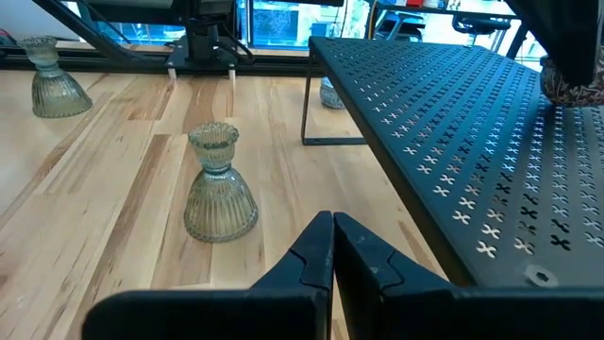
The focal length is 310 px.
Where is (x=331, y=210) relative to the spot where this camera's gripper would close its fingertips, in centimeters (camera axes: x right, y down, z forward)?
(1.4, 2.2, 20.9)

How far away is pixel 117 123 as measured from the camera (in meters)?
0.416

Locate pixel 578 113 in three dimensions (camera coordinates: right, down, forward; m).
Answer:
(0.197, -0.041, 0.222)

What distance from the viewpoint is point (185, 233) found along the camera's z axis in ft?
0.906

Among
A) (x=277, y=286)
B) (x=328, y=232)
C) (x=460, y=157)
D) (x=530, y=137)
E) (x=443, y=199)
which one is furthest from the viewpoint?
(x=530, y=137)

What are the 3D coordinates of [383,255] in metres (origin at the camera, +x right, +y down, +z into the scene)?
(0.018, 0.020, 0.072)

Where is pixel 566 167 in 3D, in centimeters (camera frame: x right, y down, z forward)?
(13.5, -0.2, 15.9)

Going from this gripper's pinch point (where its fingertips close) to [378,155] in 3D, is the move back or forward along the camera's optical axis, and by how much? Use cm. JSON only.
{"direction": "forward", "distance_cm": 5.8}

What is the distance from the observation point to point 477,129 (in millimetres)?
186

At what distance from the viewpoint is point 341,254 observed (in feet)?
0.283

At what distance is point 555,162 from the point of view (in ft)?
0.536

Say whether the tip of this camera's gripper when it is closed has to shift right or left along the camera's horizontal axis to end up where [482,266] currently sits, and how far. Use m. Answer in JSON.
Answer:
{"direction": "right", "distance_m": 0.048}

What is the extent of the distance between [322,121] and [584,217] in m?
0.369

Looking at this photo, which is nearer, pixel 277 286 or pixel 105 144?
pixel 277 286

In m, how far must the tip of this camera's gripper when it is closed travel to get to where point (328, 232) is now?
0.023

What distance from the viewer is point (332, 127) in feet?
1.509

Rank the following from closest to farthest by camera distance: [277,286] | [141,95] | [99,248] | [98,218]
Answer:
[277,286]
[99,248]
[98,218]
[141,95]

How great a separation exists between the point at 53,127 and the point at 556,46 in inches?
20.76

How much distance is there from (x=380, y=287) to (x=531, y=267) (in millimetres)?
76

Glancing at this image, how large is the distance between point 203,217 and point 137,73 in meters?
0.429

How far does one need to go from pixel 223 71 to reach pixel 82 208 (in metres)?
0.374

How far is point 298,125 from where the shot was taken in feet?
1.499

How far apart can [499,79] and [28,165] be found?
48.3 cm

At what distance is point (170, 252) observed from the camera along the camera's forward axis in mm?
258

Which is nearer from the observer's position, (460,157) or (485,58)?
(460,157)

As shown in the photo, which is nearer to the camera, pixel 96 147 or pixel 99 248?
pixel 99 248

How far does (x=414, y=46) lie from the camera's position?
342 millimetres
